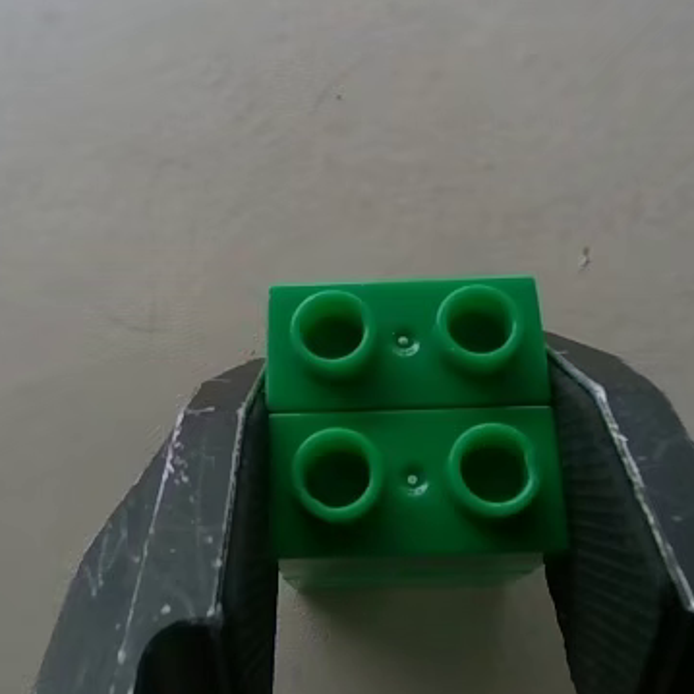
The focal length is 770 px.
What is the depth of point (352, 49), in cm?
15.8
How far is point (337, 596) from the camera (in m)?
0.10
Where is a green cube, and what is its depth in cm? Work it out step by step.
Position in the image: (383, 343)
Opposite edges: (268, 349), (542, 340)
Apparent size = sqrt((542 - 268)^2 + (349 - 340)^2) = 274 px
True size: about 3.2 cm
Depth = focal length * true size / apparent size = 770 * 3.2 / 274 = 9.0 cm
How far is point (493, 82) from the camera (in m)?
0.15
